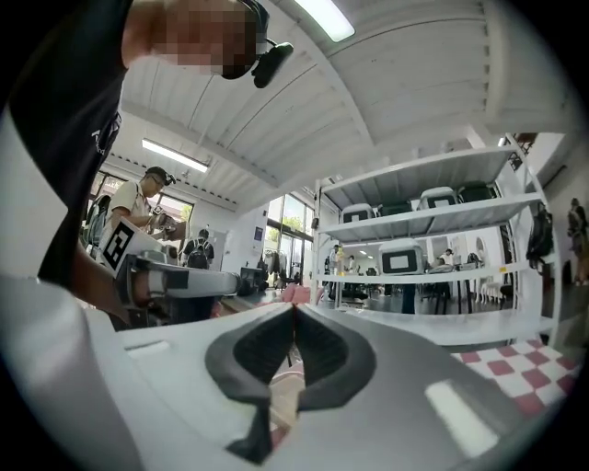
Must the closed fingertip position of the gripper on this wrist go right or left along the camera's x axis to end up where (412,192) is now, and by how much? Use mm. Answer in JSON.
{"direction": "right", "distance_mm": 1356}

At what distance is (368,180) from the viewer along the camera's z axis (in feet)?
4.044

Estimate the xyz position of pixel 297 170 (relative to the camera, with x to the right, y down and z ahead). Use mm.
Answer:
(47, -1391, 2788)

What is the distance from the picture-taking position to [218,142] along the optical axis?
203.8cm

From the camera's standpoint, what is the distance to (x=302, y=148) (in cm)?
220.8

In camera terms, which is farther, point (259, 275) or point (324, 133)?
point (259, 275)

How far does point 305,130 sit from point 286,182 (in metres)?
1.227

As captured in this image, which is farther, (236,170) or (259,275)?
(259,275)

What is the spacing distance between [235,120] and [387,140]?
236.2cm

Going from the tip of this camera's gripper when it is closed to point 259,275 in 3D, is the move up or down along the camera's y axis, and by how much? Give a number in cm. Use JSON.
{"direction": "down", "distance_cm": 133.7}

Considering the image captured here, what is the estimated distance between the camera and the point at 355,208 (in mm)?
1361

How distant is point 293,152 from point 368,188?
162.6 centimetres

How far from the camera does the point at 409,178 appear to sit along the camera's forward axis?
1083mm

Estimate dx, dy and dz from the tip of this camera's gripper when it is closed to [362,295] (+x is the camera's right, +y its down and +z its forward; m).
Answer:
(1.138, 0.964, 2.016)

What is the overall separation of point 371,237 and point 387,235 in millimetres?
195

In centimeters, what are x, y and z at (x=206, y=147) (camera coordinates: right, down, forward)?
(-156.4, -155.8, 195.6)

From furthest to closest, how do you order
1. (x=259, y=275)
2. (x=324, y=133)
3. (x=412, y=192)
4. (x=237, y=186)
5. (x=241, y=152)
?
(x=259, y=275)
(x=237, y=186)
(x=241, y=152)
(x=324, y=133)
(x=412, y=192)

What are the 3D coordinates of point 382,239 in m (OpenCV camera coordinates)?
(1.065, 0.045, 1.542)

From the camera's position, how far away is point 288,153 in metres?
2.342

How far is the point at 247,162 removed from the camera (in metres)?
2.597

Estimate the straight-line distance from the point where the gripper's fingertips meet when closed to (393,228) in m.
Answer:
1.440

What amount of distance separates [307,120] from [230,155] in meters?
1.573

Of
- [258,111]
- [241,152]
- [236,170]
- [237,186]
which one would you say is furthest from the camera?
[237,186]

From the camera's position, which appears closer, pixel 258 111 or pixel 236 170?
pixel 258 111

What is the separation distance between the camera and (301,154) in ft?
7.689

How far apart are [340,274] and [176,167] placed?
162.64 inches

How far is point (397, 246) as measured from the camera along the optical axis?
2.990 feet
